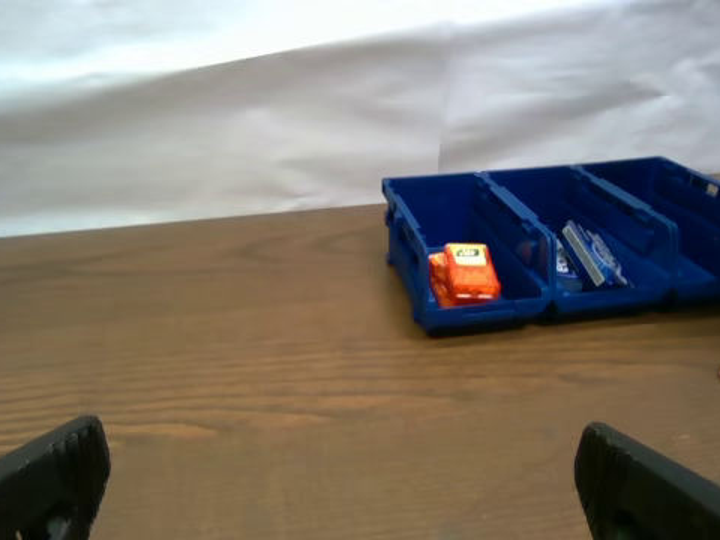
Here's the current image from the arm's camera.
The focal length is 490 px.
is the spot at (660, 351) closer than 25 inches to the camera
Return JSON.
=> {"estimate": true}
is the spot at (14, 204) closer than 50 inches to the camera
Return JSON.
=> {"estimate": true}
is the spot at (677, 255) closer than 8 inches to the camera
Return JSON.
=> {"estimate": false}
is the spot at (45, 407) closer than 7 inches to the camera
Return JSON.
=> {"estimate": false}
